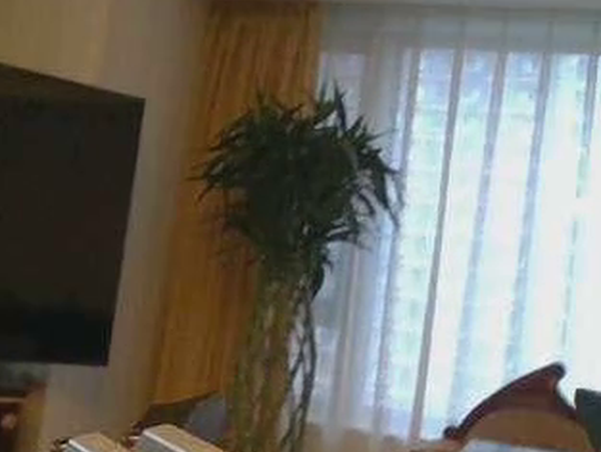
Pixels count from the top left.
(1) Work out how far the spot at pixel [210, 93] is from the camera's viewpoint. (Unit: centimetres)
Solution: 334.6 centimetres
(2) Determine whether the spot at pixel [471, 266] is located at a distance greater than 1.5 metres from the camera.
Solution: yes
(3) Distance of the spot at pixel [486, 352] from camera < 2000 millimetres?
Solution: no
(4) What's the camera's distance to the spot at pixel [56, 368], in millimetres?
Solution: 2701 millimetres
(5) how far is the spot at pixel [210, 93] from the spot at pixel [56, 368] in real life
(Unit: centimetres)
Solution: 133.3 centimetres
